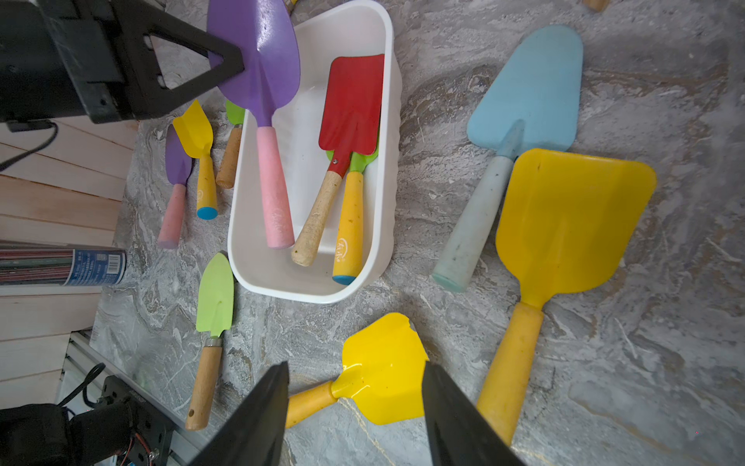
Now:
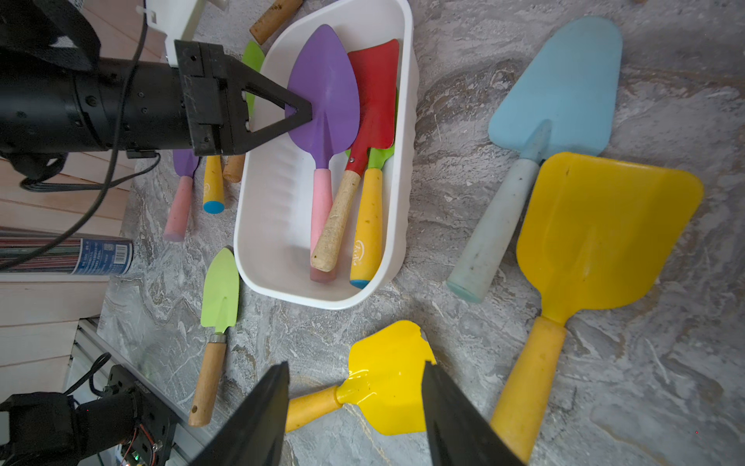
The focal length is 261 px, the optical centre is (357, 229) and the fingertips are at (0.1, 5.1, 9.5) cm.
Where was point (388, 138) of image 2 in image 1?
[372, 143]
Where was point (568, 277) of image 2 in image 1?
[544, 265]
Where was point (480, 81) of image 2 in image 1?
[459, 86]
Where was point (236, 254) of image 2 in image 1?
[230, 256]
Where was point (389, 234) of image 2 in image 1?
[375, 231]
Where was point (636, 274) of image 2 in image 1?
[603, 258]
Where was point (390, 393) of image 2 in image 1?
[383, 384]
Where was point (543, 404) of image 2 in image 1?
[524, 383]
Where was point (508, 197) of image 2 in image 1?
[486, 192]
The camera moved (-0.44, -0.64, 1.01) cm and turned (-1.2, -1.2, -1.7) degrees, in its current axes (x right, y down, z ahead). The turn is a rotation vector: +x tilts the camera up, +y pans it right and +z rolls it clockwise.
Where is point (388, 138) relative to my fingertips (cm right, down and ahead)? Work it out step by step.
Match in image 1: (372, 143)
Lens distortion: small
With the camera's turn undone = (372, 143) rotated by (1.2, 1.2, 1.7) degrees = (380, 137)
Parallax in x = 380 - 388 = -8 px, too small to triangulate
Estimated depth ≈ 23.9 cm
Right of the camera ≈ 2.9 cm
Down from the camera ≈ -7.8 cm
Offset = (right, down, depth) - fingertips = (2.9, -7.8, 23.9) - (0.1, 5.1, 9.5) = (2.8, -12.9, 14.4) cm
Would the fingertips close on that exact spot? no
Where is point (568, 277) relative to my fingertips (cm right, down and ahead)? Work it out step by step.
Match in image 1: (544, 265)
Lens distortion: small
With the camera's turn undone = (544, 265) rotated by (1.2, 1.2, 1.7) degrees = (551, 266)
Parallax in x = 551 - 568 = -17 px
Pixels from centre = 551 - 357 = 194 px
Depth = (focal length · move right - pixels from centre · move ahead) / parallax = (261 · (-0.44) - 194 · 1.01) / (-17) = (-114.84 - 195.94) / (-17) = -310.78 / (-17) = 18.3 cm
Right of the camera ≈ 14.9 cm
Down from the camera ≈ 3.2 cm
Offset = (right, down, depth) - fingertips = (14.9, 3.2, 18.3) - (0.1, 5.1, 9.5) = (14.8, -1.9, 8.8) cm
Would the fingertips close on that exact spot? no
